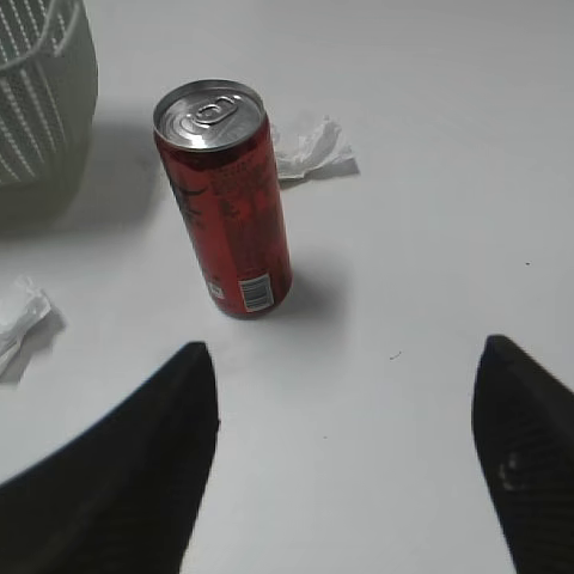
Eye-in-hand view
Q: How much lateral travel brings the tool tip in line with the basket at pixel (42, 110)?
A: Roughly 18.7 centimeters to the left for the basket.
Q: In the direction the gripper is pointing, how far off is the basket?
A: 28.4 centimeters.
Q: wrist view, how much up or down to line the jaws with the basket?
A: Moving 0.8 centimeters up aligns it.
